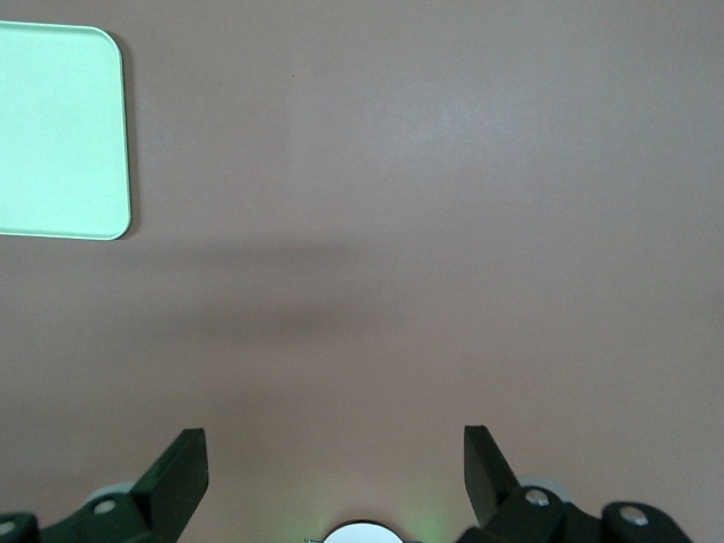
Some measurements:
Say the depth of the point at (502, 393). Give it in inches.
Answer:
About 25 inches
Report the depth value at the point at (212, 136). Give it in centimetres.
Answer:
About 57 centimetres
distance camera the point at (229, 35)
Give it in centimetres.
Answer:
About 54 centimetres
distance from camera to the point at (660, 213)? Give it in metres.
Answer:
About 0.57 metres
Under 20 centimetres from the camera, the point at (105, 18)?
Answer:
No
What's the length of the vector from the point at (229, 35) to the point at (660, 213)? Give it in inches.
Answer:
About 24 inches
